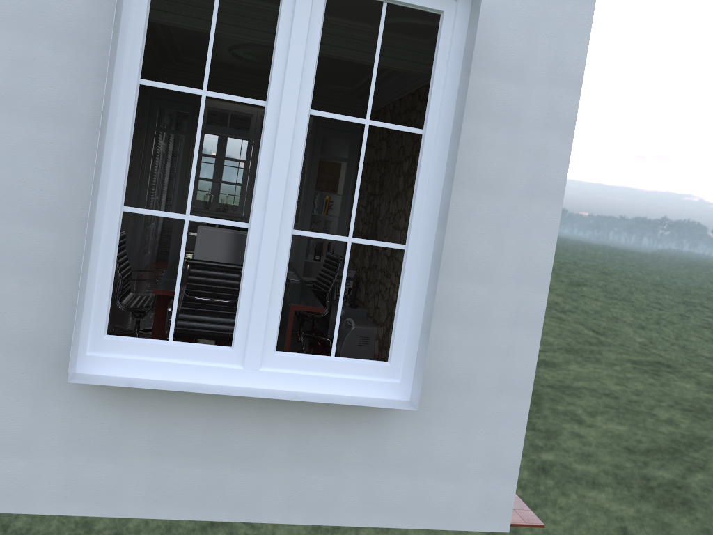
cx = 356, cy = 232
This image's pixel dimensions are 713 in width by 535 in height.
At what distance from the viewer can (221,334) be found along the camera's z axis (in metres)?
4.54

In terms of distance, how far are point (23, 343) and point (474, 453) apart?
2.22 m

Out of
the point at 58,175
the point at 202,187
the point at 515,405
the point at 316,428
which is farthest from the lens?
the point at 202,187

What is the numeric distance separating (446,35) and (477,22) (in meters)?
0.16

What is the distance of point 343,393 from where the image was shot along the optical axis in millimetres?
2867

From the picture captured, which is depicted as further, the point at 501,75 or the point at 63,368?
the point at 501,75

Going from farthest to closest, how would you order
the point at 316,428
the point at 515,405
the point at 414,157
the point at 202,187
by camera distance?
the point at 202,187 → the point at 414,157 → the point at 515,405 → the point at 316,428

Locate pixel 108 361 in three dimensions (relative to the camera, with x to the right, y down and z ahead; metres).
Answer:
(-1.07, 0.55, 2.65)

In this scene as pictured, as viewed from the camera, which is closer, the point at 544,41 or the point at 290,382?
the point at 290,382

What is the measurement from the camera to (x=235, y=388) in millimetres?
2737

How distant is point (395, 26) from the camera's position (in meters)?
4.83

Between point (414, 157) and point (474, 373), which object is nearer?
point (474, 373)

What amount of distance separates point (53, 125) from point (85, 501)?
5.54ft

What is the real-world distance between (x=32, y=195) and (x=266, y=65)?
4.76 metres

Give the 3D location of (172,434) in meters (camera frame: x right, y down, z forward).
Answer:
(-0.85, 0.93, 2.86)

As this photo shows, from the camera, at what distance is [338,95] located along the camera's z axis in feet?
27.0

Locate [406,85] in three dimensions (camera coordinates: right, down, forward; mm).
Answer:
(514, -1502, 6271)

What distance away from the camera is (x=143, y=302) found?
5425 millimetres

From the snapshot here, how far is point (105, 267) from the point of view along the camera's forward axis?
263 cm

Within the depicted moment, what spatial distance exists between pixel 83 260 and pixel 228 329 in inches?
84.3

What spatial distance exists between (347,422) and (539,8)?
2.26m

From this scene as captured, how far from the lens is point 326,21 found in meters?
4.93

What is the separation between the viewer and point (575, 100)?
3.14 metres
